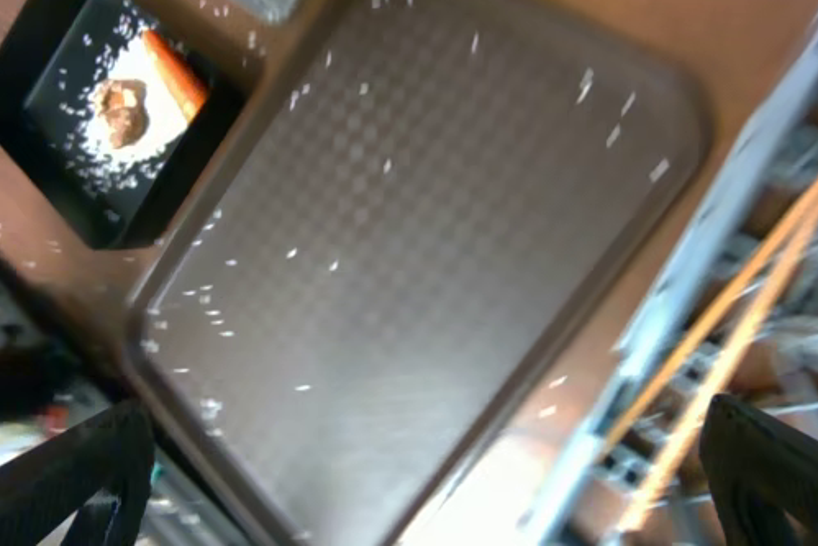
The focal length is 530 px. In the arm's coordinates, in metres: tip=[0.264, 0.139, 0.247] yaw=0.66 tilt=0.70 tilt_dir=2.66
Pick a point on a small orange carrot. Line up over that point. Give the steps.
Small orange carrot: pixel (186, 87)
Going straight down, the gripper lands at: (566, 380)
Offset right in the image ≈ -0.297 m
Offset up in the image ≈ 0.231 m
Image right, in the arm's axes = (cos(yaw), sin(yaw)) = (cos(0.66), sin(0.66)) = (0.790, 0.613)
Image up, in the arm's axes = (-sin(yaw), cos(yaw)) = (-0.613, 0.790)
Move = offset right · image right + offset up · image up = -0.297 · (0.790, 0.613) + 0.231 · (-0.613, 0.790) = (-0.376, 0.000) m
Goal = tip + move = (0.264, 0.139) + (-0.376, 0.000) = (-0.112, 0.139) m
Length of the move = √((-0.376)² + 0.000²) = 0.376 m
Lined up to begin with (within 0.02 m)? 0.376 ≥ 0.02, so no
